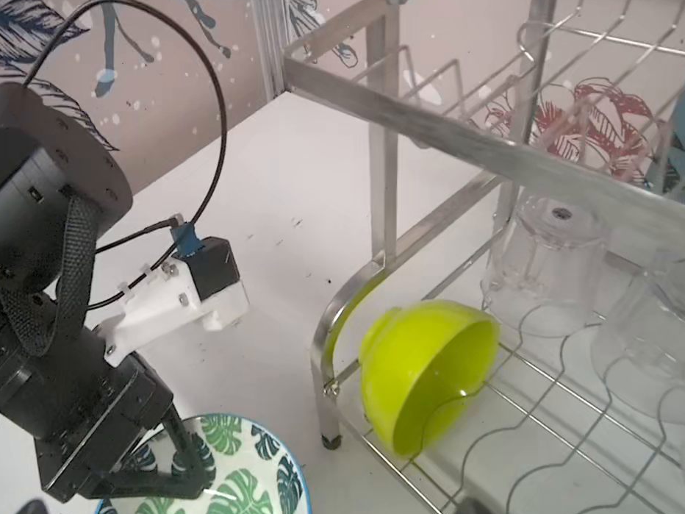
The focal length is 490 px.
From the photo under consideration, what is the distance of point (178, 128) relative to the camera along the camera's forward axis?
2.507 feet

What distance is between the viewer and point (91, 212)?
7.51 inches

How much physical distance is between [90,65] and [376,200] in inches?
20.08

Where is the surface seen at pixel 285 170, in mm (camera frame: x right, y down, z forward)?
(-84, -114, 691)

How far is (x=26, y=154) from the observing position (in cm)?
17.2

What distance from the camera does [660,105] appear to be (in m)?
0.559

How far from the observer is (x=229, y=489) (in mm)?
302

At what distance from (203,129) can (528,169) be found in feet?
2.433

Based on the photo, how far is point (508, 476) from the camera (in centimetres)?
41.5

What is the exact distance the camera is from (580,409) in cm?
45.1

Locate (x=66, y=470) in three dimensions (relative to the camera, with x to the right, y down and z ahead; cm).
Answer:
(-13.0, 9.5, 21.7)

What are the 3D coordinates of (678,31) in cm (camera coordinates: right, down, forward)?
(30.2, -19.7, 51.5)

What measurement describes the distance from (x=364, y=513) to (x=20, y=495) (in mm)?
301

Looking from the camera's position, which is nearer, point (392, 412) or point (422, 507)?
point (392, 412)

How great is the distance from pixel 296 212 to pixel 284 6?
360 mm

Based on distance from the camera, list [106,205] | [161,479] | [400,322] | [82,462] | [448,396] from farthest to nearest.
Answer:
[448,396] > [400,322] > [161,479] > [82,462] > [106,205]

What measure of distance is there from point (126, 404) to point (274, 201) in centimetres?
43.9

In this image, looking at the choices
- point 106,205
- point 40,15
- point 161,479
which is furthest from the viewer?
point 40,15

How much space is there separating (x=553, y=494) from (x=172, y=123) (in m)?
0.655

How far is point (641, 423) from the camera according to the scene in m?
0.444

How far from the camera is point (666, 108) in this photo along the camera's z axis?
555 millimetres

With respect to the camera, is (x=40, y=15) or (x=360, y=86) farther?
(x=40, y=15)

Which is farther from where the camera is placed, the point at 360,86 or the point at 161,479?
the point at 161,479
